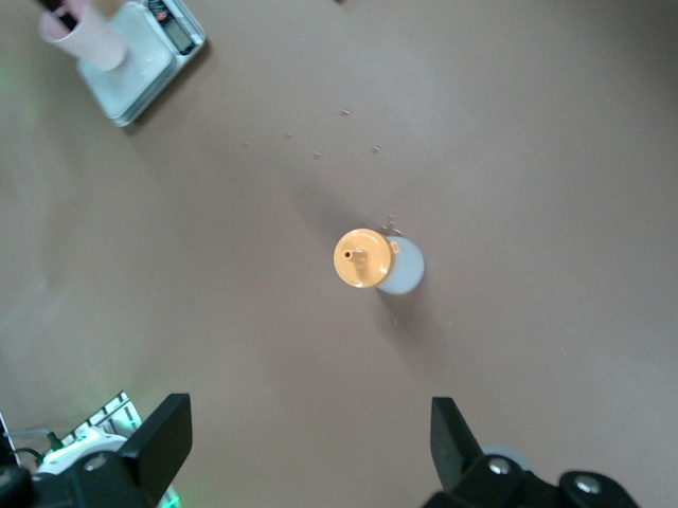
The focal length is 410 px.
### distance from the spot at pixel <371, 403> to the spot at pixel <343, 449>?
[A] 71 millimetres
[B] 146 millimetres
A

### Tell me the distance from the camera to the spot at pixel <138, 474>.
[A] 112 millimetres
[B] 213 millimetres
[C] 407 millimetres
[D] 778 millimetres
A

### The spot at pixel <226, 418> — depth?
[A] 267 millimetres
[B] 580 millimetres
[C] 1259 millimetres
B

